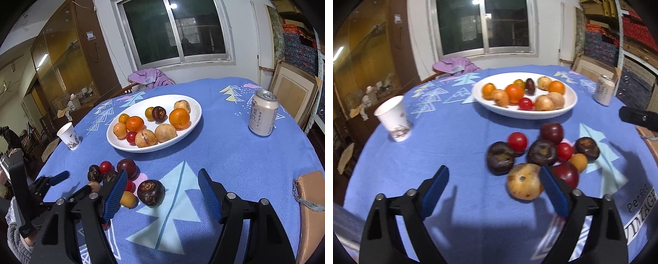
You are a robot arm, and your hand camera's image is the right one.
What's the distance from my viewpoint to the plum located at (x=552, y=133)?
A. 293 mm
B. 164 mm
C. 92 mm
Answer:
B. 164 mm
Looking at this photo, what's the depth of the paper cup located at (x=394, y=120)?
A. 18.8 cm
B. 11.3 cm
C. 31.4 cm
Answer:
A. 18.8 cm
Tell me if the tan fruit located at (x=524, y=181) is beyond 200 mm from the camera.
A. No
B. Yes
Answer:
A. No
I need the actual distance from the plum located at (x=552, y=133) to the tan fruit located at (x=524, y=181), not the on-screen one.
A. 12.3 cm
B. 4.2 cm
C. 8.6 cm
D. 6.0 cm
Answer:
C. 8.6 cm
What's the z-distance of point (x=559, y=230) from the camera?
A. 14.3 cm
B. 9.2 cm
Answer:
B. 9.2 cm
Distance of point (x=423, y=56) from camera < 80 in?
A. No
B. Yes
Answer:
B. Yes
